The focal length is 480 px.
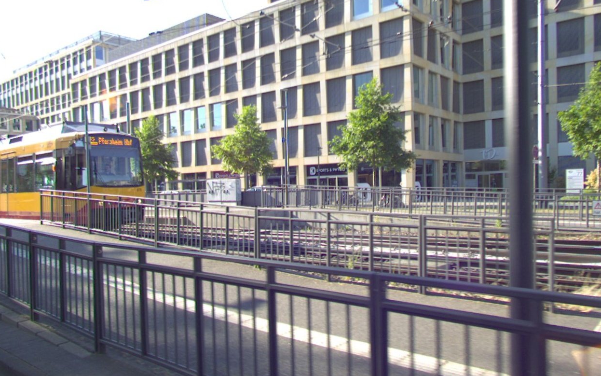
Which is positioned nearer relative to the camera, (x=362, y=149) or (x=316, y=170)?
(x=362, y=149)

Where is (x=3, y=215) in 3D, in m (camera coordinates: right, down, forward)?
(-11.52, 1.05, 18.24)

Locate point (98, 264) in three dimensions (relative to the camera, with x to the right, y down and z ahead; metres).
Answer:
(-3.42, 1.26, 8.00)

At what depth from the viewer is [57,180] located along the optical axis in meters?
15.1

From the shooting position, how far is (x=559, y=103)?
4209 cm

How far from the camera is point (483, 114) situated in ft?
150

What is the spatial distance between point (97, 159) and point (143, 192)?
203 cm

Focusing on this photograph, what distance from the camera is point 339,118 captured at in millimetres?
42852

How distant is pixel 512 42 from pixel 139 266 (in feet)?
22.9

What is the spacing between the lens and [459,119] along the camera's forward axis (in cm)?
4664

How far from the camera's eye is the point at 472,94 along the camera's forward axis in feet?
153

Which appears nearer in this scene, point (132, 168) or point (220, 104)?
point (132, 168)

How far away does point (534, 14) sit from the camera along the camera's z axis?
2.07 meters

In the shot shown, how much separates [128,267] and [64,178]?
878cm

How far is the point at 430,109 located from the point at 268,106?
16102 millimetres

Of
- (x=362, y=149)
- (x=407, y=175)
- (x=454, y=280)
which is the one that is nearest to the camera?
(x=454, y=280)

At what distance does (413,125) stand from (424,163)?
1144cm

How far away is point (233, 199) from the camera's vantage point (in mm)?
24356

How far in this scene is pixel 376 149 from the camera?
104 feet

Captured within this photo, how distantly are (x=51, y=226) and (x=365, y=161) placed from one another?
22837 mm

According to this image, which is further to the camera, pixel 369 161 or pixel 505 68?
pixel 369 161

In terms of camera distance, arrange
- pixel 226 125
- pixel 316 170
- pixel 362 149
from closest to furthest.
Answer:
pixel 362 149 < pixel 316 170 < pixel 226 125

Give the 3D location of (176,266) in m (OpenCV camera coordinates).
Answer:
(-2.05, 1.26, 7.85)
